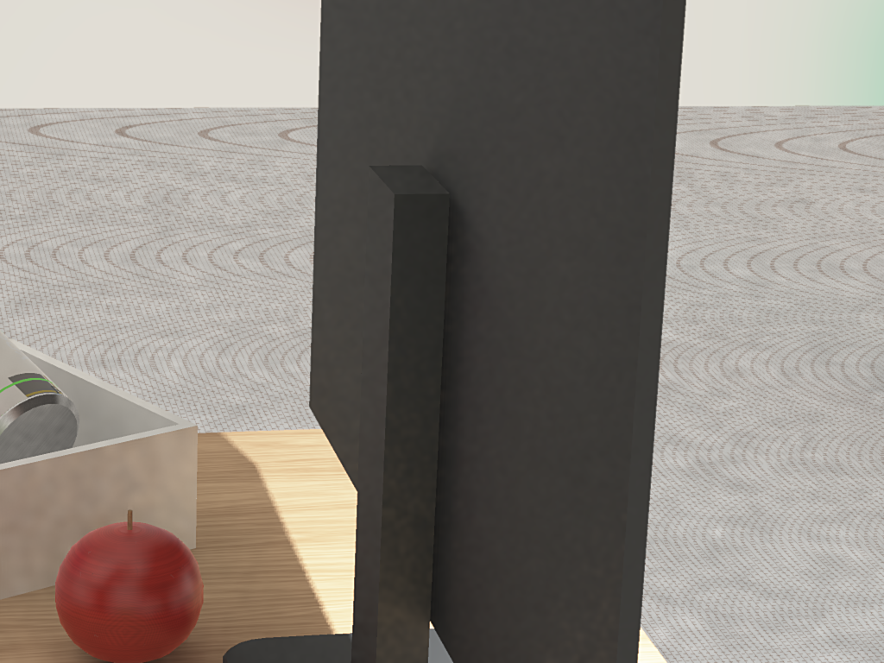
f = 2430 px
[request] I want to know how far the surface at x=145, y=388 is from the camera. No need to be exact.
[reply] About 381 centimetres
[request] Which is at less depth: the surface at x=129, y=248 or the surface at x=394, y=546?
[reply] The surface at x=394, y=546
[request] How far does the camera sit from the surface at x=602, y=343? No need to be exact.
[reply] About 87 centimetres
